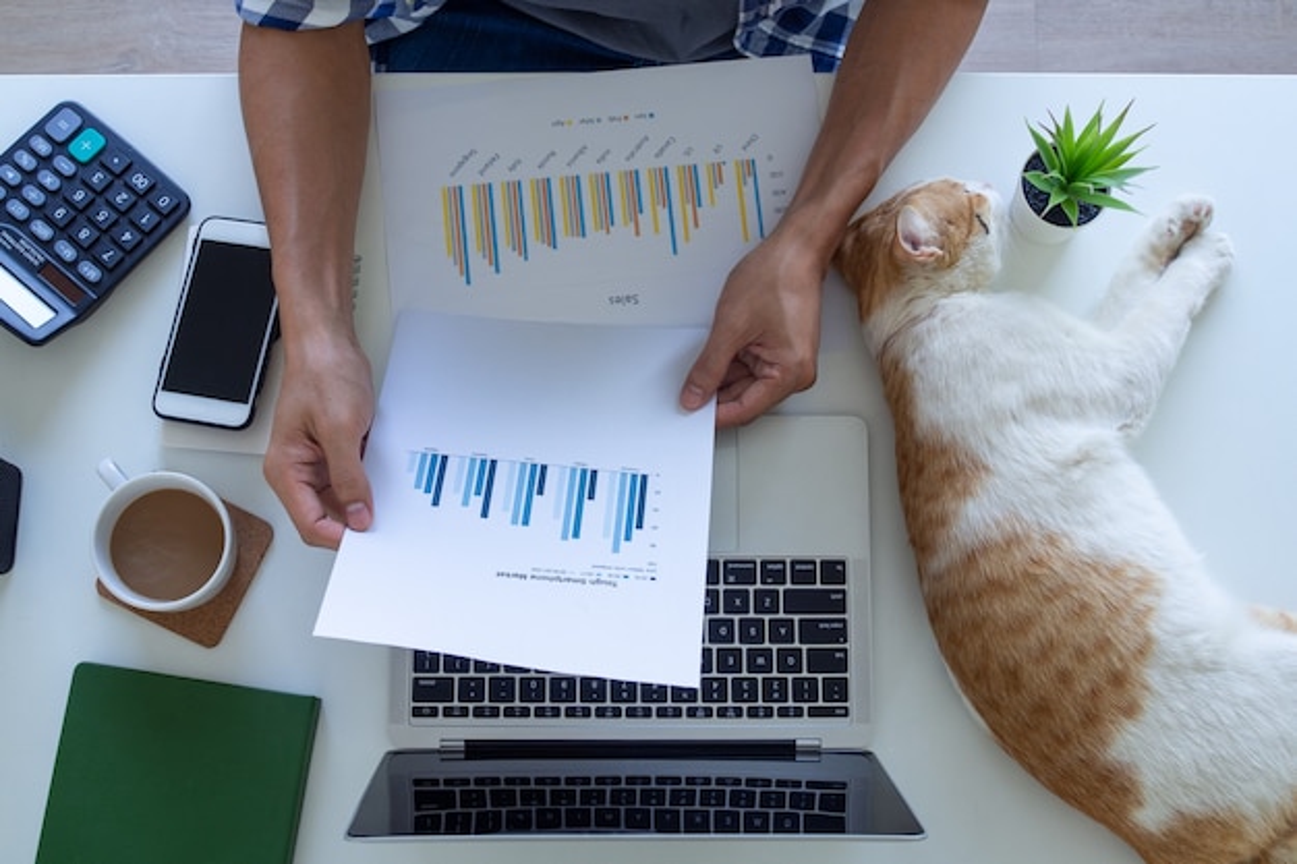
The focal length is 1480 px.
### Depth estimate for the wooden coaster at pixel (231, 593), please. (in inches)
37.0 in

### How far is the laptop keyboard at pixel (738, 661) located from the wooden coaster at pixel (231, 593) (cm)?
32.3 cm

